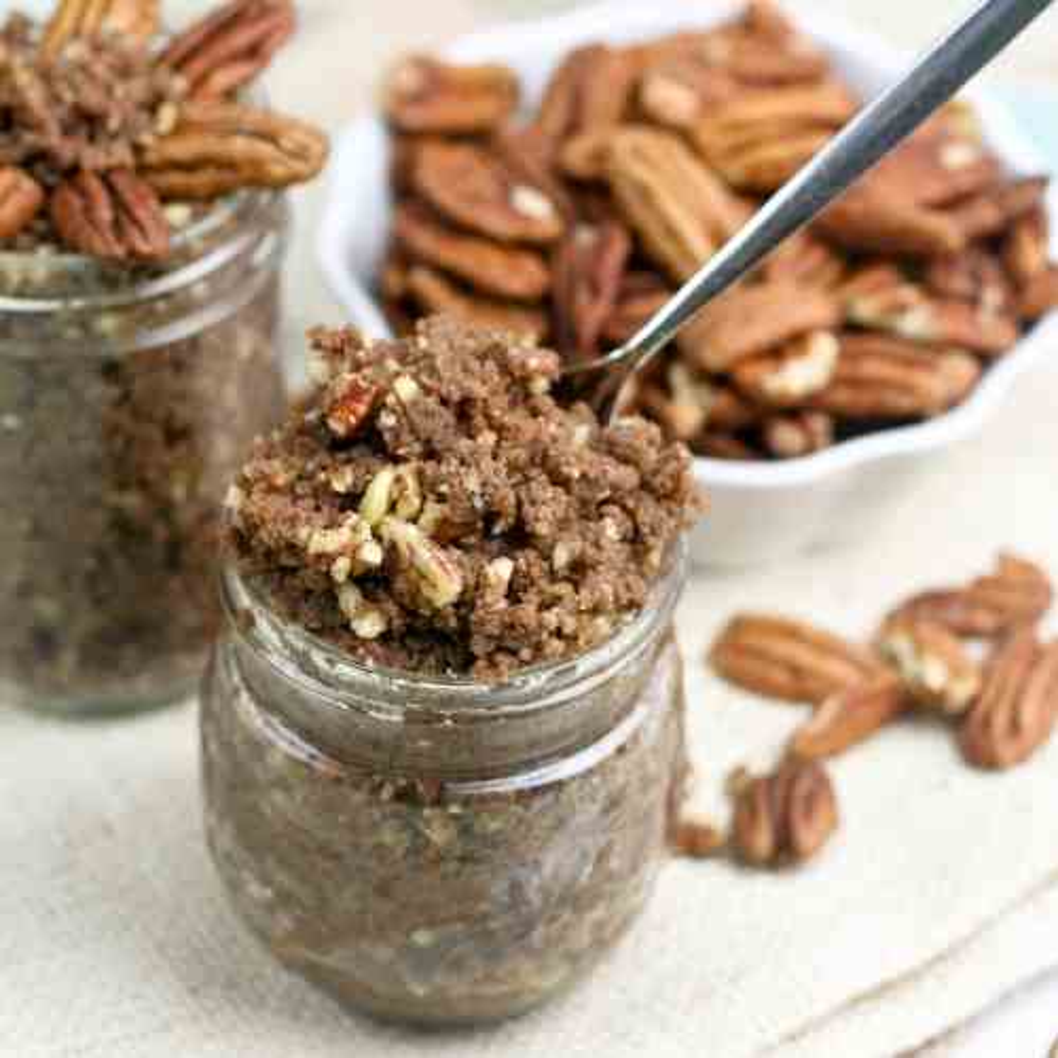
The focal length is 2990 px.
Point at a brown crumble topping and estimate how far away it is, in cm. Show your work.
Pixel: (453, 504)
Opposite edges: (233, 487), (682, 525)
Apparent size = sqrt((682 - 233)**2 + (525 - 487)**2) = 451 px
True size ~ 6.7 cm
Depth = focal length * true size / apparent size = 2990 * 6.7 / 451 = 44.4 cm
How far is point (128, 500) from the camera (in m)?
0.522
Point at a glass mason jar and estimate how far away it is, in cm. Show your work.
Pixel: (439, 811)
Opposite edges: (206, 811), (671, 811)
Apparent size = 671 - 206 = 465 px
True size ~ 7.3 cm
Depth = focal length * true size / apparent size = 2990 * 7.3 / 465 = 46.9 cm
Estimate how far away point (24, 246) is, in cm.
49.8
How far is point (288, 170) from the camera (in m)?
0.508
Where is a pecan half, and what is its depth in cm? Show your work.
Pixel: (231, 153)
Opposite edges: (140, 159), (326, 142)
Apparent size = sqrt((326 - 140)**2 + (159 - 142)**2) = 187 px
True size ~ 3.2 cm
Depth = focal length * true size / apparent size = 2990 * 3.2 / 187 = 51.2 cm
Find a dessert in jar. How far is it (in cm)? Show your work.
Pixel: (449, 680)
Opposite edges: (424, 1023), (462, 324)
Apparent size = sqrt((462 - 424)**2 + (1023 - 324)**2) = 700 px
True size ~ 10.7 cm
Depth = focal length * true size / apparent size = 2990 * 10.7 / 700 = 45.7 cm
